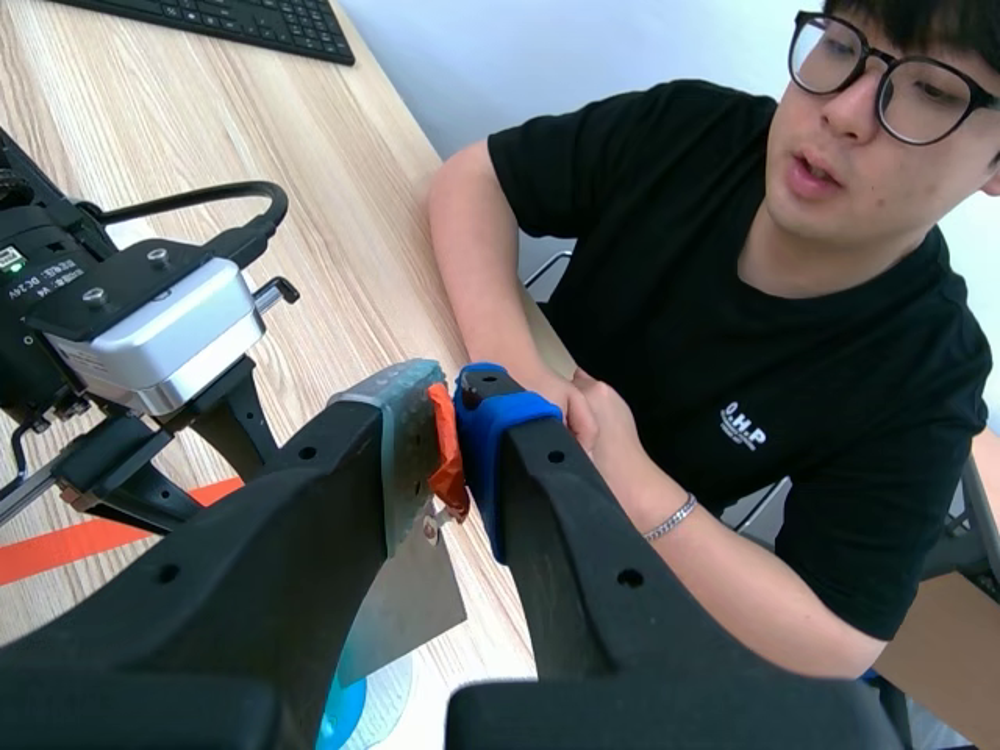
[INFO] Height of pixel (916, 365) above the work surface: 235 millimeters.
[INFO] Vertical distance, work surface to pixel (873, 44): 375 millimeters.
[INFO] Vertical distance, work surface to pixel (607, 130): 180 millimeters.
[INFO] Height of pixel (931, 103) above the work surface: 374 millimeters.
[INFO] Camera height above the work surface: 398 millimeters.
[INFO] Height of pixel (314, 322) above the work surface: 0 millimeters.
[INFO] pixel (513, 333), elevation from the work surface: 53 millimeters.
